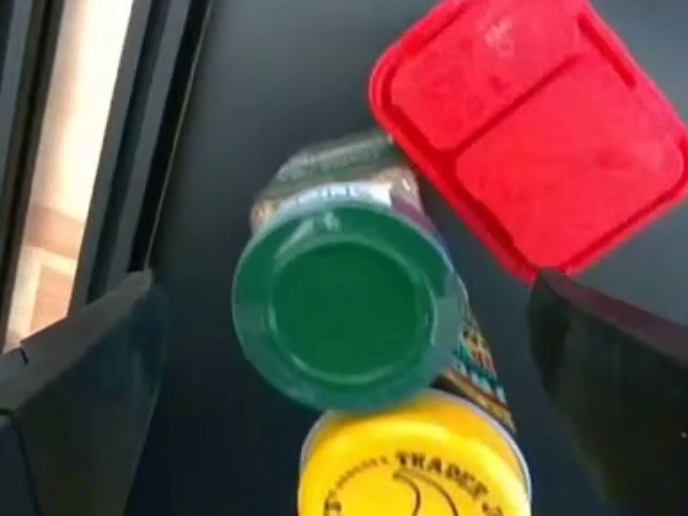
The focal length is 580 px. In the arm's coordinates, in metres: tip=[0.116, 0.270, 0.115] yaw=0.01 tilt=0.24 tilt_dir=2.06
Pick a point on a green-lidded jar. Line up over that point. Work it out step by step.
Green-lidded jar: at (344, 300)
Where the gripper would land: (345, 301)
Offset right in the picture: about -0.001 m
Offset up in the picture: about 0.000 m
Picture right, in the arm's axes = (cos(yaw), sin(yaw)) = (cos(0.01), sin(0.01)) = (1.000, 0.010)
Picture up, in the arm's axes = (-sin(yaw), cos(yaw)) = (-0.010, 1.000)
Move = offset right * picture right + offset up * picture up = -0.001 * (1.000, 0.010) + 0.000 * (-0.010, 1.000) = (-0.001, 0.000) m
Target = tip + move = (0.116, 0.270) + (-0.001, 0.000) = (0.115, 0.270) m
Length of the move = sqrt((-0.001)^2 + 0.000^2) = 0.001 m
Lined up before the move (within 0.02 m)? 0.001 < 0.02, so yes
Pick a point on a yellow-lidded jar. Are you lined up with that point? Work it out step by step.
Yellow-lidded jar: at (417, 460)
Where the gripper would land: (345, 301)
Offset right in the picture: about 0.015 m
Offset up in the picture: about -0.034 m
Picture right, in the arm's axes = (cos(yaw), sin(yaw)) = (cos(0.01), sin(0.01)) = (1.000, 0.010)
Picture up, in the arm's axes = (-sin(yaw), cos(yaw)) = (-0.010, 1.000)
Move = offset right * picture right + offset up * picture up = 0.015 * (1.000, 0.010) + (-0.034) * (-0.010, 1.000) = (0.015, -0.034) m
Target = tip + move = (0.116, 0.270) + (0.015, -0.034) = (0.131, 0.236) m
Length of the move = sqrt(0.015^2 + (-0.034)^2) = 0.037 m
Lined up (within 0.02 m)? 0.037 >= 0.02, so no
